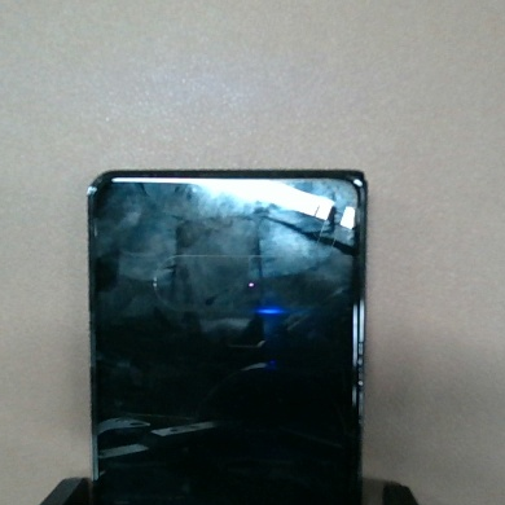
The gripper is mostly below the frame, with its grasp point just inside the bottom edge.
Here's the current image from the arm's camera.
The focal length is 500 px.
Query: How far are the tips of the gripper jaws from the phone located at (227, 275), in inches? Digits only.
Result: 3.1
